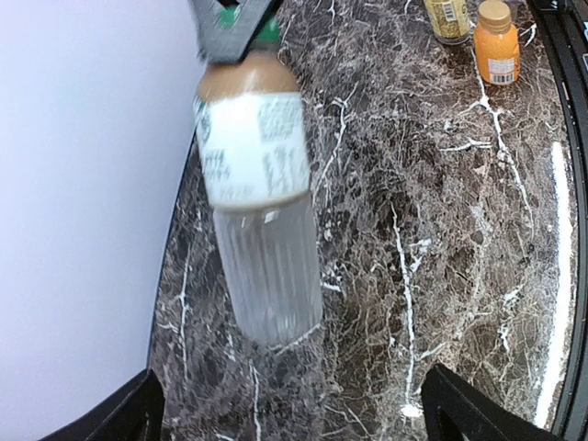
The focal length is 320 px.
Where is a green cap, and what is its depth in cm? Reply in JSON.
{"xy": [264, 36], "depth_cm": 11.9}
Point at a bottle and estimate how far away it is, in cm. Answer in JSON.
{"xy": [248, 105], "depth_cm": 12.0}
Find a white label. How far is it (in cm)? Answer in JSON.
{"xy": [250, 135], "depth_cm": 12.5}
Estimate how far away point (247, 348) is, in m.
0.460
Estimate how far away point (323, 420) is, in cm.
36.2
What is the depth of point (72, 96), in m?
0.474
